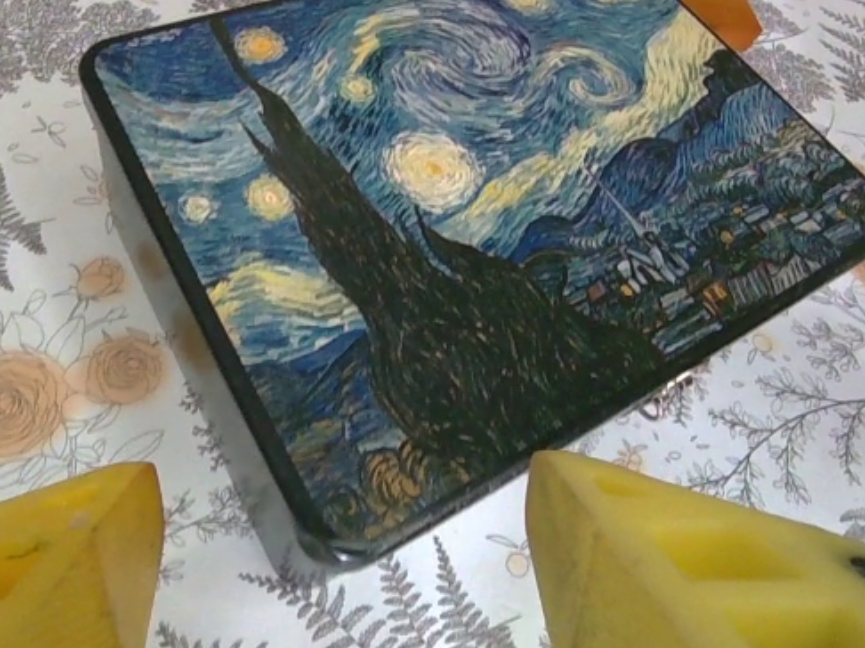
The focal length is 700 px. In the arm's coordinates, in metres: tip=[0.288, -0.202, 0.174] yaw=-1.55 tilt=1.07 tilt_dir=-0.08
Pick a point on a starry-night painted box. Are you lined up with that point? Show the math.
Starry-night painted box: pixel (468, 203)
Where the gripper would land if lowered vertically: (256, 620)
Error right in the image ≈ 0.053 m
Error up in the image ≈ 0.106 m
Image right, in the arm's axes = (cos(yaw), sin(yaw)) = (cos(-1.55), sin(-1.55)) = (0.021, -1.000)
Image up, in the arm's axes = (-sin(yaw), cos(yaw)) = (1.000, 0.021)
Move = error right × image right + error up × image up = 0.053 × (0.021, -1.000) + 0.106 × (1.000, 0.021) = (0.107, -0.051) m
Target = tip + move = (0.288, -0.202) + (0.107, -0.051) = (0.395, -0.253) m
Distance to move = √(0.107² + (-0.051)²) = 0.119 m
Lined up (within 0.02 m)? 0.119 ≥ 0.02, so no
